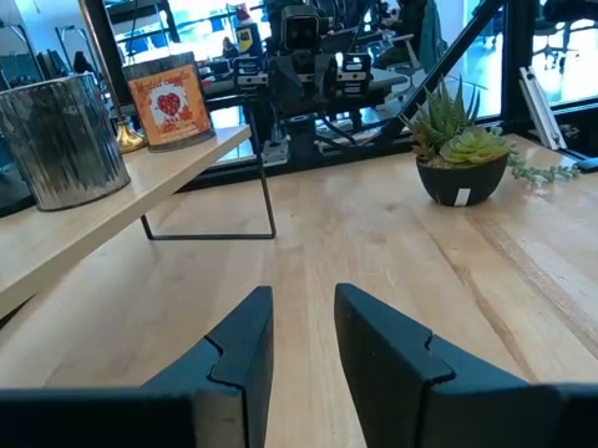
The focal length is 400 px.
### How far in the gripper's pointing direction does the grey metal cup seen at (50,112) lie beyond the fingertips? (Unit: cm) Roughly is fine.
About 18 centimetres.

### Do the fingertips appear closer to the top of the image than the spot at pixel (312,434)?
Yes.

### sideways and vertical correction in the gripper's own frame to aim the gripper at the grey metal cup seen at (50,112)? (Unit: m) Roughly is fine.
Left by 0.15 metres, up by 0.04 metres.

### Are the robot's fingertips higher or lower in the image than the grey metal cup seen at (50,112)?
Lower.

